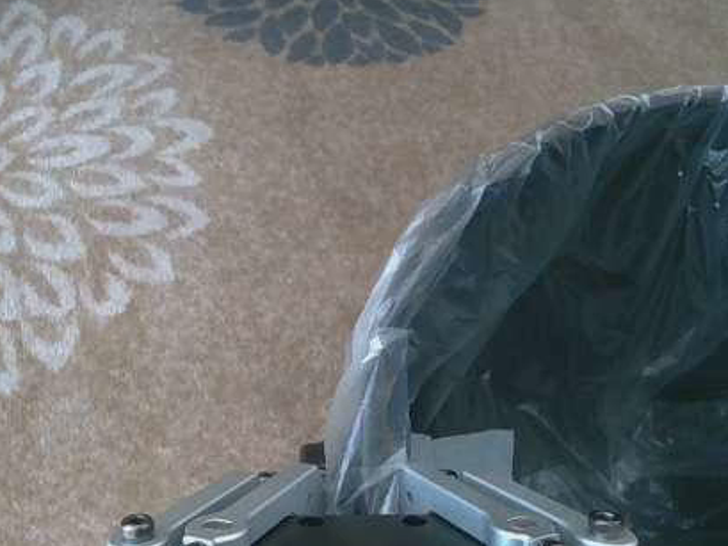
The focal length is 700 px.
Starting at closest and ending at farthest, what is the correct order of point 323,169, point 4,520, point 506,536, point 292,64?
point 506,536 → point 4,520 → point 323,169 → point 292,64

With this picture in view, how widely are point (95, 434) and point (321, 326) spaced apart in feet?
0.577

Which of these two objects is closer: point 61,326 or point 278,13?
point 61,326

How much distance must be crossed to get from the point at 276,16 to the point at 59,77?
8.90 inches

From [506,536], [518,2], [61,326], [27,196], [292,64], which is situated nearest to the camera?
[506,536]

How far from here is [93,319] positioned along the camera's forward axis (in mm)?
494

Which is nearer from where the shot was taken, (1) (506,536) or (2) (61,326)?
(1) (506,536)

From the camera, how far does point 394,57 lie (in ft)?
2.324

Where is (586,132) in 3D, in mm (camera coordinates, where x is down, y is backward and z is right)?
(-36, -184, 56)

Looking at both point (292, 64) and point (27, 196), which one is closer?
point (27, 196)

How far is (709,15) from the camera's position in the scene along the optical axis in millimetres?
829

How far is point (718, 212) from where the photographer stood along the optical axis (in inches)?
8.50

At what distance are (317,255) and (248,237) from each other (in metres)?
0.057

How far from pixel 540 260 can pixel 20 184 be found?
1.588 feet

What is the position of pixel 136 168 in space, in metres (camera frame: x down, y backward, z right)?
(-0.088, -0.579, -0.192)

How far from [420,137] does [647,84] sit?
0.266 meters

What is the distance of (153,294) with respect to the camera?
51.4 centimetres

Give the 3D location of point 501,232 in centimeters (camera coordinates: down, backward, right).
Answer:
(-1.0, -18.5, 3.5)

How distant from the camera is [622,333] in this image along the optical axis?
23.5 cm

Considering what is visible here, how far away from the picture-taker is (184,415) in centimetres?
46.5

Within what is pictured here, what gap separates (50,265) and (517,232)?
42.6 centimetres

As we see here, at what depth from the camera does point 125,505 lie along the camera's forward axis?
1.396ft

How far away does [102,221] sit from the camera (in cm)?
54.3
